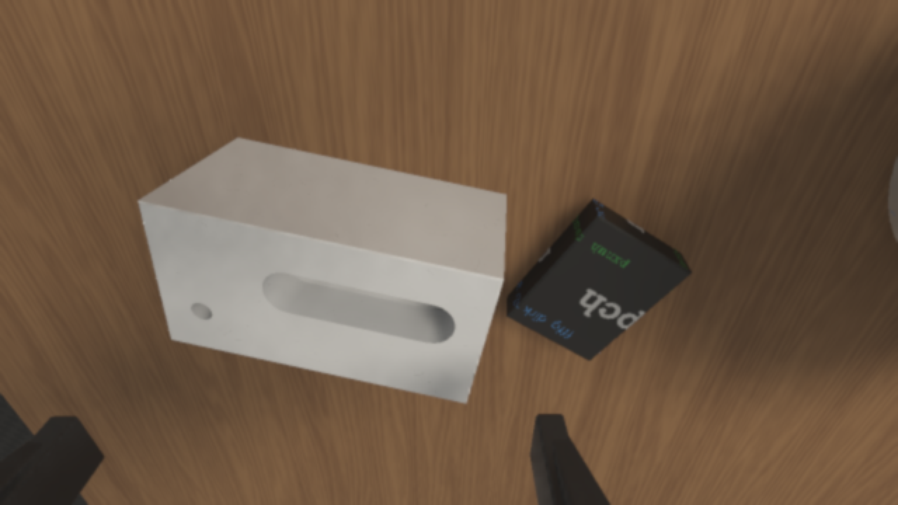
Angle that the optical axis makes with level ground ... 57°
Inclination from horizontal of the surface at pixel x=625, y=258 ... 0°
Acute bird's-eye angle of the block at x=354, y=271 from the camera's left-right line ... 10°
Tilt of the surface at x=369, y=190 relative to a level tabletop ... 90°
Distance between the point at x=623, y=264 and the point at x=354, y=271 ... 4 inches
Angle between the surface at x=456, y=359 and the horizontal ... 0°
